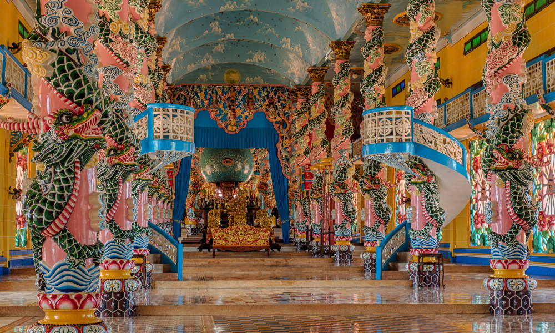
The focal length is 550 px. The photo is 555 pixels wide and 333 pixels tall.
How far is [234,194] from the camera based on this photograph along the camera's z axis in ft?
89.1

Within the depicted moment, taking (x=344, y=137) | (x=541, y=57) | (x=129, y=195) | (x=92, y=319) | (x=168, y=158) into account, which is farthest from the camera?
(x=344, y=137)

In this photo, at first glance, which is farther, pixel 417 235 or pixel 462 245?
pixel 462 245

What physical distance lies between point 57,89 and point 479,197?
1362 centimetres

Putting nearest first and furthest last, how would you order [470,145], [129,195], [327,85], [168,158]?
[129,195], [168,158], [470,145], [327,85]

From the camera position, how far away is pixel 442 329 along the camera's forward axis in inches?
229

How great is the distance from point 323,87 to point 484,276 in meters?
8.51

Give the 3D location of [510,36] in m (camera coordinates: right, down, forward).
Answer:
(2.85, -1.59, 6.72)

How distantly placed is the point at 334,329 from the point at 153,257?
5.61 metres

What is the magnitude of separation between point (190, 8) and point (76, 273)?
46.8ft

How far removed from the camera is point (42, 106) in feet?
12.0

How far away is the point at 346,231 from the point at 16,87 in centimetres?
814

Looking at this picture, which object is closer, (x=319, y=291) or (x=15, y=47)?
(x=319, y=291)

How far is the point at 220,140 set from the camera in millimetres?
21812

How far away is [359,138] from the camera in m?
21.1

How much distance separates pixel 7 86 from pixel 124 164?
21.6 feet

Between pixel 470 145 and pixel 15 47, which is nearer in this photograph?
pixel 15 47

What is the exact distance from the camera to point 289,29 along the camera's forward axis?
18.8 metres

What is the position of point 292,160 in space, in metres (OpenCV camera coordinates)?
(0.59, -0.25, 21.33)

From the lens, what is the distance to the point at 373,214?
1219cm

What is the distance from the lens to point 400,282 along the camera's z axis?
392 inches

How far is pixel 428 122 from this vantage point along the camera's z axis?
910 centimetres

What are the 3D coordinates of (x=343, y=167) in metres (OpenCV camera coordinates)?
(1.59, 0.02, 13.26)
